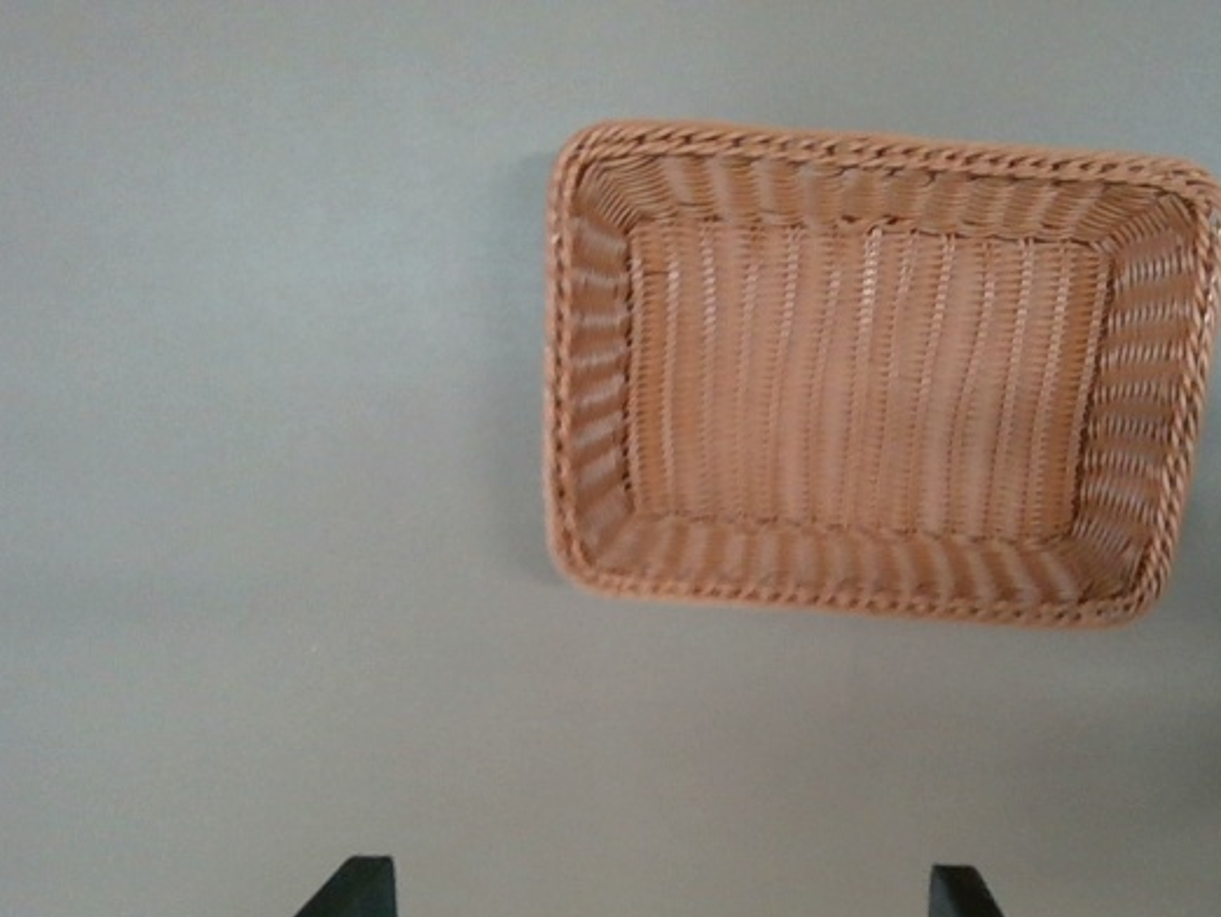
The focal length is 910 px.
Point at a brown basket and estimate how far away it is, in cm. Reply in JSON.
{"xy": [866, 373], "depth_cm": 53.4}
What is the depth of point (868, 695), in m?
0.591
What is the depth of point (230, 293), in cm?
53.4
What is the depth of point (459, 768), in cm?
61.1
